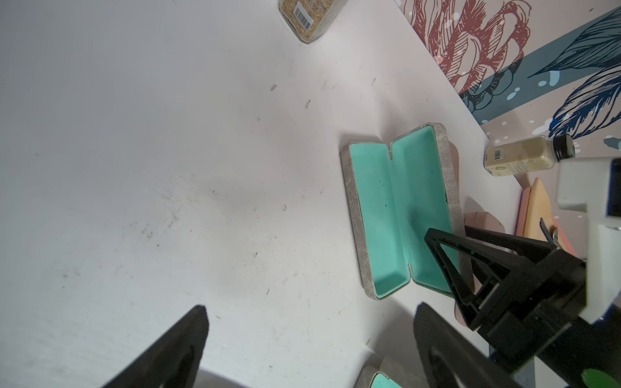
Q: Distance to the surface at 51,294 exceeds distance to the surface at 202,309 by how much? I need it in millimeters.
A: Around 40 mm.
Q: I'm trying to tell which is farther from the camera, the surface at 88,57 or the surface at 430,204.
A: The surface at 430,204.
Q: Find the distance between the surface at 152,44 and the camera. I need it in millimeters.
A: Around 174 mm.
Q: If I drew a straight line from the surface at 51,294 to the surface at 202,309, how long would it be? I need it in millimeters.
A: Around 118 mm.
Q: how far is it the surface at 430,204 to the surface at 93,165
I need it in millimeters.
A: Around 291 mm.
